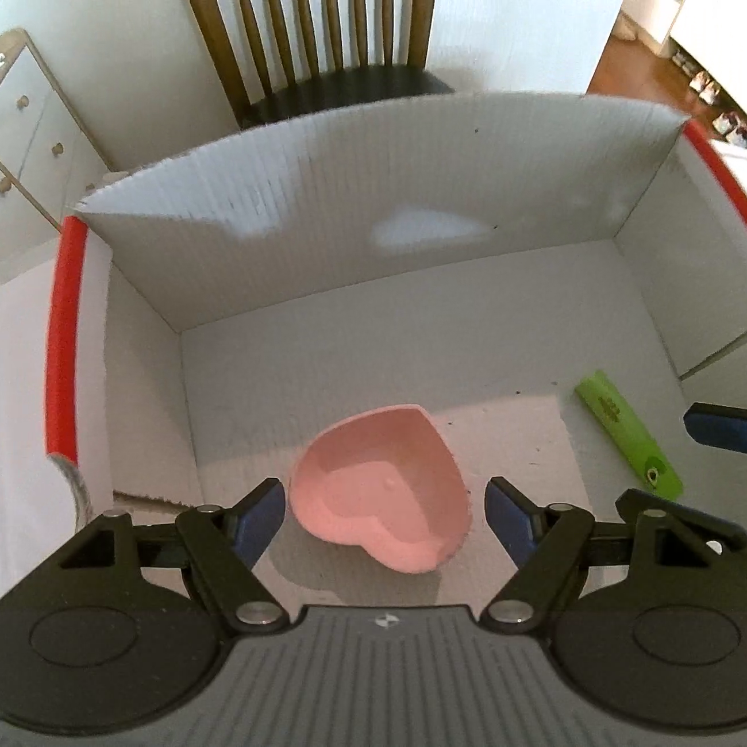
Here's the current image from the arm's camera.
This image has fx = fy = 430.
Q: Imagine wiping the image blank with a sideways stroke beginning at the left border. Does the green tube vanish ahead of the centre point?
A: No.
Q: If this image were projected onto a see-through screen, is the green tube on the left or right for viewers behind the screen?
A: Left.
